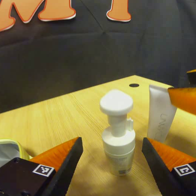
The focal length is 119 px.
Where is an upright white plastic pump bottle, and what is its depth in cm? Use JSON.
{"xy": [118, 131], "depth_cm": 12.9}
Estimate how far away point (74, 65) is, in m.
0.548
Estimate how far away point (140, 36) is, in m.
0.683
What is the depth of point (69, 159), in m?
0.094
